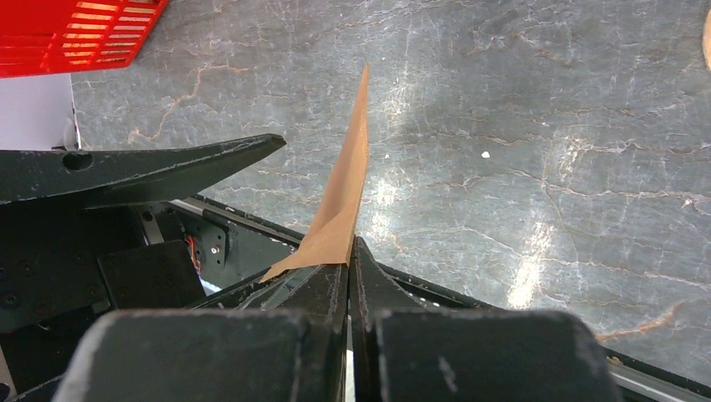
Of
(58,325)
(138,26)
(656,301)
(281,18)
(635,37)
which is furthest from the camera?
(138,26)

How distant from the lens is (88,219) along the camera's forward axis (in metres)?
0.160

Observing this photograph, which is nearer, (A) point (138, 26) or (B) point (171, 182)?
(B) point (171, 182)

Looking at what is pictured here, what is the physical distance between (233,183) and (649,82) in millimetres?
444

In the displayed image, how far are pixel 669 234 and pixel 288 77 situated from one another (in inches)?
15.30

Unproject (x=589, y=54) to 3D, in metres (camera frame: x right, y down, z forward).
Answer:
(0.188, -0.118, 0.286)

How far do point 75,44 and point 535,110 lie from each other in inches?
19.22

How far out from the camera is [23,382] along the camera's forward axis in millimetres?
127

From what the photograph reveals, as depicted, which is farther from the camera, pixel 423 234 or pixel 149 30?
pixel 149 30

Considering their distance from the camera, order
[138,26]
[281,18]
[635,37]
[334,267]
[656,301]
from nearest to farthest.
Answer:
[334,267]
[635,37]
[656,301]
[281,18]
[138,26]

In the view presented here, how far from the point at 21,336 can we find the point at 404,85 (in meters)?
0.324

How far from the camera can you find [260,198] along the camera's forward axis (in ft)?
1.536

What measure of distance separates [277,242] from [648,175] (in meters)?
0.393

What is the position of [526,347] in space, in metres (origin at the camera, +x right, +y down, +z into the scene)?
(0.015, 0.013, 0.032)

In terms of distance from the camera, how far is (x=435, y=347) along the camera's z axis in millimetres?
32

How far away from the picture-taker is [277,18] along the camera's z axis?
39.1cm

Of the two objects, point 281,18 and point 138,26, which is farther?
point 138,26

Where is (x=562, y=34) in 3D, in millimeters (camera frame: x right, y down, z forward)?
(169, -135, 290)

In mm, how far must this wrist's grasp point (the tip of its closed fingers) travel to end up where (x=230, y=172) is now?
72

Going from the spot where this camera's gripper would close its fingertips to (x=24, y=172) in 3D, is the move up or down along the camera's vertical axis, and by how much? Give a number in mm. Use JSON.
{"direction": "up", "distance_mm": 28}

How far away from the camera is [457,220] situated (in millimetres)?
367

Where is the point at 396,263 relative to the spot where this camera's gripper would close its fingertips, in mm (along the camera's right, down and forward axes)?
(50, 53, 261)

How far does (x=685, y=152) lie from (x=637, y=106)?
50 millimetres

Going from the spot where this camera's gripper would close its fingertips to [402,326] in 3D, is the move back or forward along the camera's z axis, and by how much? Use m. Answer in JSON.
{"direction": "back", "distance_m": 0.116}

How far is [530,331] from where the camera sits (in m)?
0.033

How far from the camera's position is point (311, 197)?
0.435 metres

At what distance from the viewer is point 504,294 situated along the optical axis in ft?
1.205
